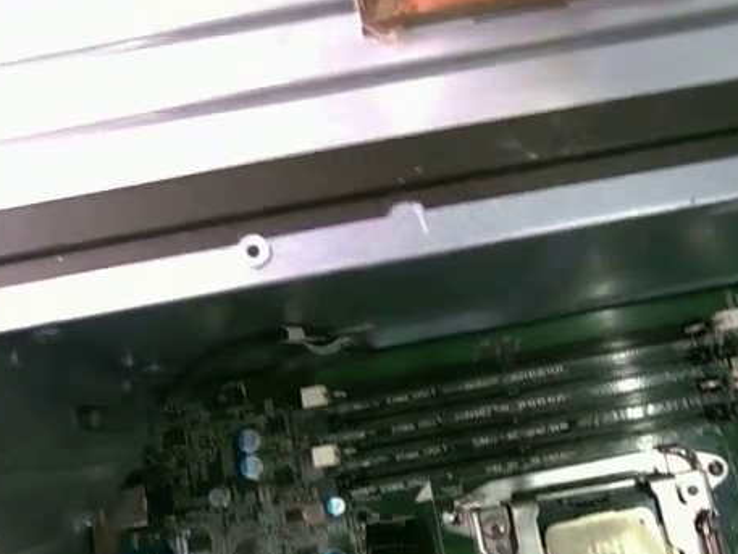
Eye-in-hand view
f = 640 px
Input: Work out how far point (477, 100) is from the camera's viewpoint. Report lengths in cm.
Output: 28.8cm
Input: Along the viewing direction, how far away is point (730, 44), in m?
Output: 0.292m
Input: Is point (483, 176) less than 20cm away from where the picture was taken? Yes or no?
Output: yes
